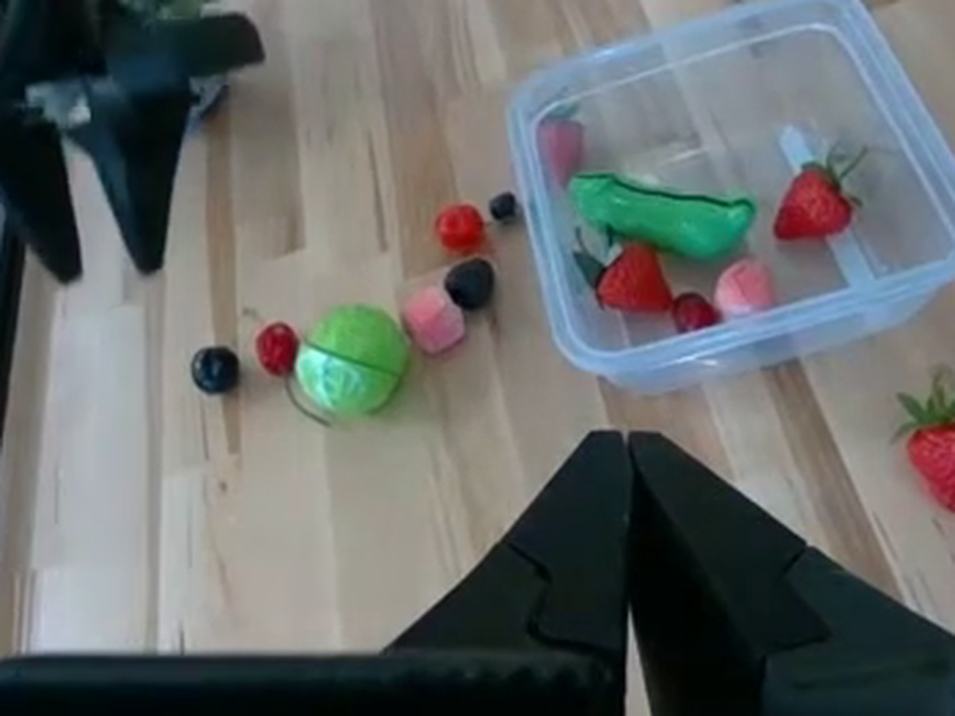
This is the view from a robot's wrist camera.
The green ball at pixel (352, 358) has a width of 1.8 inches.
The green pod at pixel (690, 223) is at a depth of 16.1 inches.
